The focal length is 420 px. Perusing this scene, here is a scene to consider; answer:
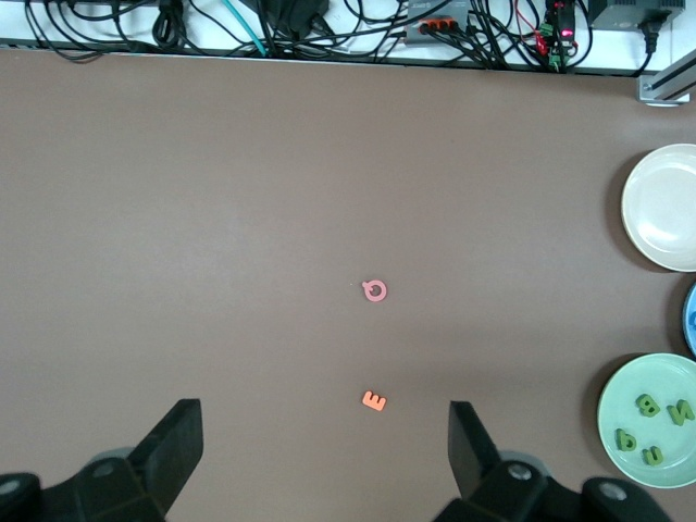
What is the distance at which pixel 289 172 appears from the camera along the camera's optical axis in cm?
65.8

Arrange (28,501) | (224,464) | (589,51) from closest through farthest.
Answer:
(28,501)
(224,464)
(589,51)

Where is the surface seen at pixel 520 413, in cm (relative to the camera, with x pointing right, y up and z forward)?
(26.1, -22.9, 64.7)

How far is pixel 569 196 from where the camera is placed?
2.188ft

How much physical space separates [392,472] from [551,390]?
277 millimetres

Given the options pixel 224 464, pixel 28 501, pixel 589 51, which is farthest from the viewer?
pixel 589 51

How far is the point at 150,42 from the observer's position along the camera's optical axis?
0.673 m

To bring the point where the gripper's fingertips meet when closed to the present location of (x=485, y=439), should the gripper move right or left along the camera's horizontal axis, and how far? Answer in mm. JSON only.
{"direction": "right", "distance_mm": 49}

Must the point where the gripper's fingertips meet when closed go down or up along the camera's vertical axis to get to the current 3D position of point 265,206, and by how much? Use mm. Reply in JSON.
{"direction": "up", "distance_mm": 155}

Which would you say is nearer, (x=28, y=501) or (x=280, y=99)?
(x=28, y=501)

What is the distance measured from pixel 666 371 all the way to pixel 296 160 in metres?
0.664

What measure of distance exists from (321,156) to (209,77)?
218 millimetres

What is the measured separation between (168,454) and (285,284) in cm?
52.9

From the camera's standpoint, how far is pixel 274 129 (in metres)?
0.661

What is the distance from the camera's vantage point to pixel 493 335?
0.652 m

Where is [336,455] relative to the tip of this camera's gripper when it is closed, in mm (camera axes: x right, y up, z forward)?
(-12, -226, 474)

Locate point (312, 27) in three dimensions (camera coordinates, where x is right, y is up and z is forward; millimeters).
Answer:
(-63, 386, 679)

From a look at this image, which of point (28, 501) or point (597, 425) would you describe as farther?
point (597, 425)

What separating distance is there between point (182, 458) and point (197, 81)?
663mm

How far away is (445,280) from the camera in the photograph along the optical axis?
2.149 feet

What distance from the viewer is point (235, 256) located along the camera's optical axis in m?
0.650

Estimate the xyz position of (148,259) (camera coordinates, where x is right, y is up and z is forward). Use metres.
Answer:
(-0.313, 0.010, 0.646)

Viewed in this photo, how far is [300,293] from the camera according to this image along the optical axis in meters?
0.649

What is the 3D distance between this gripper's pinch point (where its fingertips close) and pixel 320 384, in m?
0.495

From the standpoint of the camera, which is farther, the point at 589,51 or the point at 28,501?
the point at 589,51

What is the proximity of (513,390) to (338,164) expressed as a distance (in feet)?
1.457

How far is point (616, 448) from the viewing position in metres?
0.637
